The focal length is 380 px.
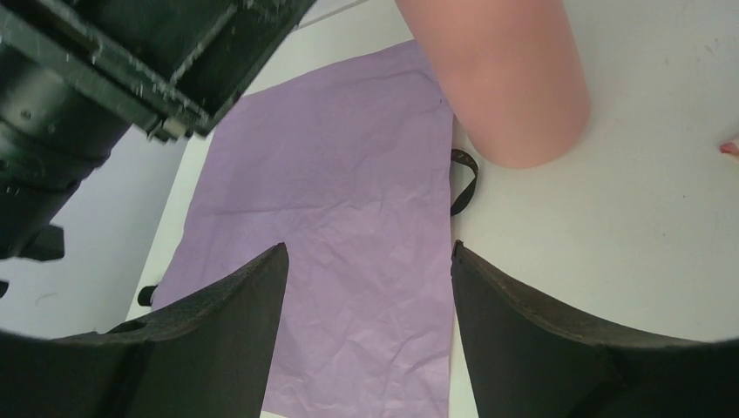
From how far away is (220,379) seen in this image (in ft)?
0.27

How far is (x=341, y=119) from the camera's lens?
0.58 metres

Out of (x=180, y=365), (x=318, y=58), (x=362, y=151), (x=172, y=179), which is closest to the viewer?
(x=180, y=365)

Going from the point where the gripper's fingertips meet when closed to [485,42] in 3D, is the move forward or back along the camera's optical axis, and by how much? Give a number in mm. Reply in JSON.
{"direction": "forward", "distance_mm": 102}

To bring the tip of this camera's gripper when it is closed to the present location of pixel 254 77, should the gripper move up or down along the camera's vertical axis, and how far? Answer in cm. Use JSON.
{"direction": "up", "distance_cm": 7.8}

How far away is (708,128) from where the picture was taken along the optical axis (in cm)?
32.0

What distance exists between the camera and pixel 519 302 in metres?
0.09

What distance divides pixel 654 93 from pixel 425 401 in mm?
369

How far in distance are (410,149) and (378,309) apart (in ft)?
0.65

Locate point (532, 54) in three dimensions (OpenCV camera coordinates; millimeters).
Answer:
(113, -110, 266)

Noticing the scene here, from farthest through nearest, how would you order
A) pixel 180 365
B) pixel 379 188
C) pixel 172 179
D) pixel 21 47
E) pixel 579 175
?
pixel 172 179
pixel 379 188
pixel 579 175
pixel 21 47
pixel 180 365

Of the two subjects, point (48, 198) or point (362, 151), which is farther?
point (362, 151)

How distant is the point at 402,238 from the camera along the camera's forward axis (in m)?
0.44

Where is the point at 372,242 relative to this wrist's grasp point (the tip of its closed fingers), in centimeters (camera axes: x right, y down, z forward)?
(0.1, 2.4, 31.8)

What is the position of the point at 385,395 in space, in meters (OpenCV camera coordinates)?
(0.013, 0.195, 0.391)

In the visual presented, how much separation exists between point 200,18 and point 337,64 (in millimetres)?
513

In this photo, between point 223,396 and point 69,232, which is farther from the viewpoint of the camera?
point 69,232

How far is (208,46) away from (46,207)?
11.8 centimetres

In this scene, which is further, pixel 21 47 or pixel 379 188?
pixel 379 188

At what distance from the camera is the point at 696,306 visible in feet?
0.93

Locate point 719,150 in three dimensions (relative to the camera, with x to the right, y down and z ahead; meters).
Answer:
(0.290, -0.050, 0.311)

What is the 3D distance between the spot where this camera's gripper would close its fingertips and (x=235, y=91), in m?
0.09

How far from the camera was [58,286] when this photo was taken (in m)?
0.69

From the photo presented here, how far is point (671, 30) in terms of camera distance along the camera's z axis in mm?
366

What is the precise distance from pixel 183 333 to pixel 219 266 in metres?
0.58

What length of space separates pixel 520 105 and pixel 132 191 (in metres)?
0.81

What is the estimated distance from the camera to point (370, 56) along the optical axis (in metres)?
0.60
